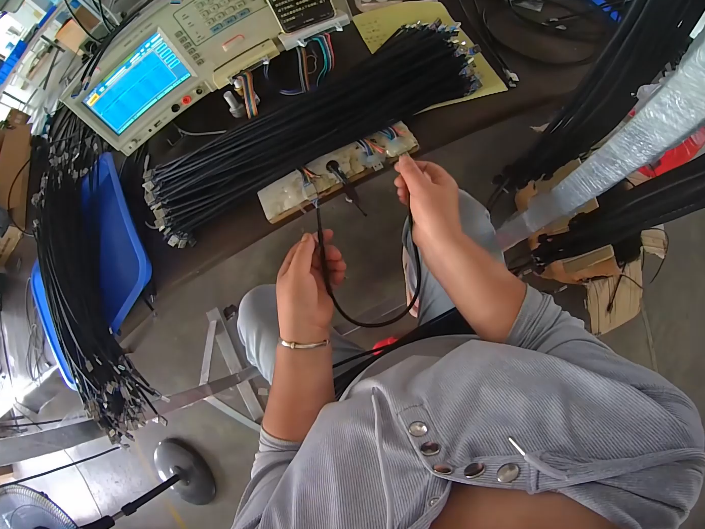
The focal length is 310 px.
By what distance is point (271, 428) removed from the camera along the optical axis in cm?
34.8

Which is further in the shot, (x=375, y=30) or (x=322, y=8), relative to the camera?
(x=375, y=30)

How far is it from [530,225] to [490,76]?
0.849 feet

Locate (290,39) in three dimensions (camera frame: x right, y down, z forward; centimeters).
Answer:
(-8.1, -30.2, 33.4)

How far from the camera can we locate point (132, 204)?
0.472m

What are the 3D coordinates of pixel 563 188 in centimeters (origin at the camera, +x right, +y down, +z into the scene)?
(28.5, -10.1, 34.1)

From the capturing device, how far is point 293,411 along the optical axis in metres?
0.347

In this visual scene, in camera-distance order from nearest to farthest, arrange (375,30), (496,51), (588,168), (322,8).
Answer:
(588,168)
(322,8)
(496,51)
(375,30)

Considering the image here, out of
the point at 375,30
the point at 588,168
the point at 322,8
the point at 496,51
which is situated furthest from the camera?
the point at 375,30

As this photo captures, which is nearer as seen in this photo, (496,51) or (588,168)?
(588,168)

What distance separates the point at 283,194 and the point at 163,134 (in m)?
0.313

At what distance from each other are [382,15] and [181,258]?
1.810ft

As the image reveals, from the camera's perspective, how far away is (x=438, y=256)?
35.9cm

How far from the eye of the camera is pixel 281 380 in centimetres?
35.8

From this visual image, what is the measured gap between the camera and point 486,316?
34.9 cm

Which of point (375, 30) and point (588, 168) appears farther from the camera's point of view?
point (375, 30)

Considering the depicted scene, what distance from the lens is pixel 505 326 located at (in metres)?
0.338

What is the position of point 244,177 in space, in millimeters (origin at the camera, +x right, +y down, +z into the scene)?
(-148, -120, 402)

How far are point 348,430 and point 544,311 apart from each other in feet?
0.871

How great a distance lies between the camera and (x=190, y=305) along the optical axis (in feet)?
3.985

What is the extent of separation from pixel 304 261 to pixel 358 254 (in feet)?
2.465

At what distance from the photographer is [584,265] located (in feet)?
2.038

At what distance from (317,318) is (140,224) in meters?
0.368
